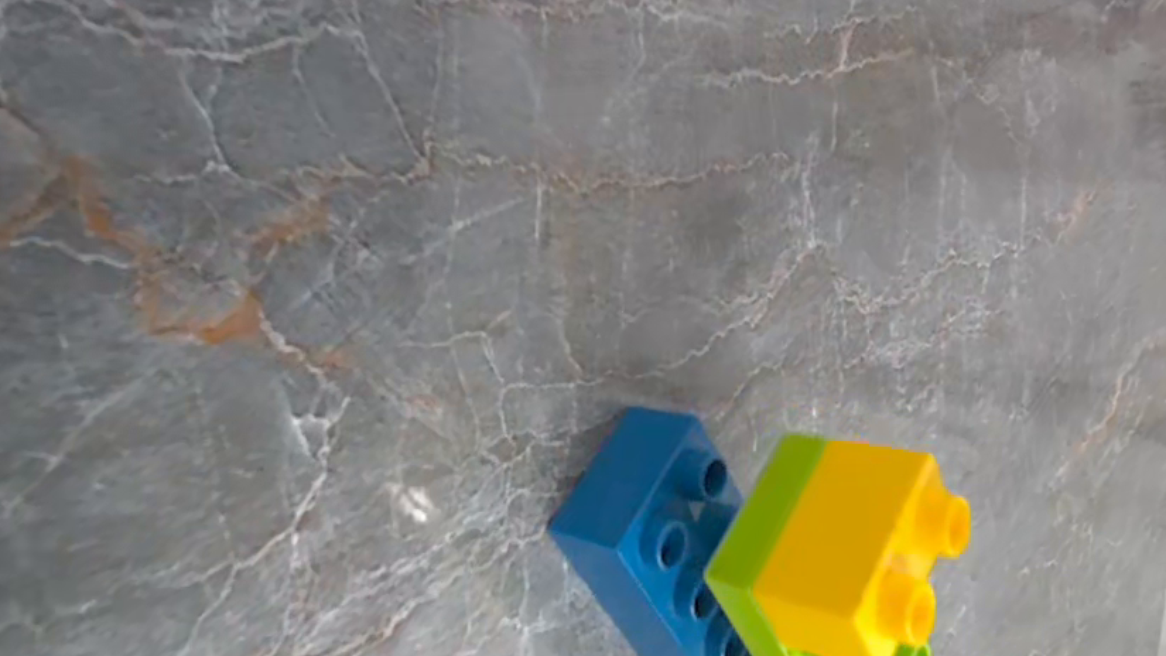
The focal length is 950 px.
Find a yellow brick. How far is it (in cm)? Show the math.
Position in the image: (847, 597)
Opposite edges: (788, 523), (926, 578)
Span in the image = √((926 − 788)² + (578 − 523)²) = 149 px
Real span ≈ 2.3 cm
Depth = focal length × real span ÷ span in the image = 950 × 2.3 ÷ 149 = 14.7 cm
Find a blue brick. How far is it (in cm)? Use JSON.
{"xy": [649, 509], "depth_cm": 18.2}
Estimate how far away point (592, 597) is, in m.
0.199
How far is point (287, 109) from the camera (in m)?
0.138
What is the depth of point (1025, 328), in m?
0.371
